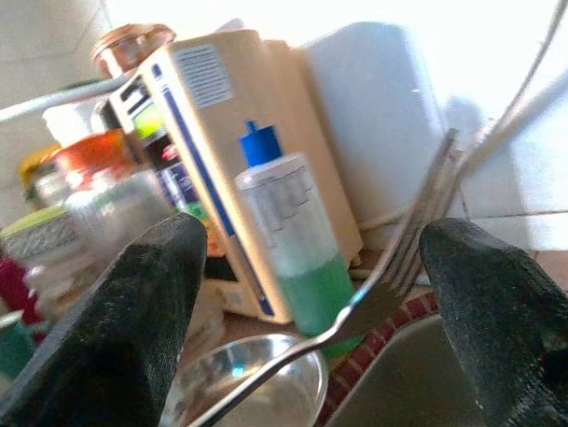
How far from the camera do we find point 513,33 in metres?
0.301

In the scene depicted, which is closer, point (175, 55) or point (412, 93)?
point (175, 55)

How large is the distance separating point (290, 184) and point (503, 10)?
0.223 m

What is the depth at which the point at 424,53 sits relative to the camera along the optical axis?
0.354 metres

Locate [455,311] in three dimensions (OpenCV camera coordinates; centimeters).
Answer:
(3.8, 2.1, 8.2)

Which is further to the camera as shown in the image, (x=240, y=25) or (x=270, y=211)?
(x=240, y=25)

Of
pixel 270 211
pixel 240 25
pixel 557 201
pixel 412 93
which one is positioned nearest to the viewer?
pixel 270 211

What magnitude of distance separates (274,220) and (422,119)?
0.649 ft

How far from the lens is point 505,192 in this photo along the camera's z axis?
0.355 meters

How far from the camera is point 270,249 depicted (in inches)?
12.35

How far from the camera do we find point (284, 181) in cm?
29.1

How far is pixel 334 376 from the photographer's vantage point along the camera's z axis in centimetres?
30.7

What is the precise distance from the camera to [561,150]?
0.311m

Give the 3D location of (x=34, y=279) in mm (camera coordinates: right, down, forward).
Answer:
(-278, 74, 422)

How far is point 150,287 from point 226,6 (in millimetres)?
527

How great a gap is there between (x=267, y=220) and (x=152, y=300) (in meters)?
0.235

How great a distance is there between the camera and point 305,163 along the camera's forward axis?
0.303 metres

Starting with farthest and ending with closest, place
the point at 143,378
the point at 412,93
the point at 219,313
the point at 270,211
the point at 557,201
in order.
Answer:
the point at 219,313
the point at 412,93
the point at 557,201
the point at 270,211
the point at 143,378

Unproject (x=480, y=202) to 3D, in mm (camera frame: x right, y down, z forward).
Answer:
(197, -11, 373)

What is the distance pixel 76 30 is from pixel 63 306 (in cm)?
67.6

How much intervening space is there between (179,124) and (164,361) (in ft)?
0.966

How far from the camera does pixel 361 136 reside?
0.438 meters

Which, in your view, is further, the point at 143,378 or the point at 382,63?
the point at 382,63
